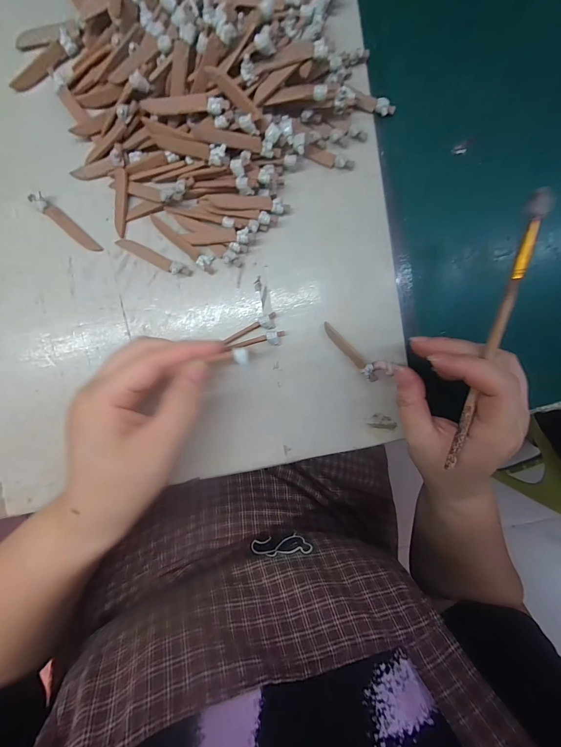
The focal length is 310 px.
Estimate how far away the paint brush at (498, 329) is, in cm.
18.9
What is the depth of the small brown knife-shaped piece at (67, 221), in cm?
23.1
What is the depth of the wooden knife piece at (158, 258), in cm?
23.5
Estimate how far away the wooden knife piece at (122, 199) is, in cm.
22.9
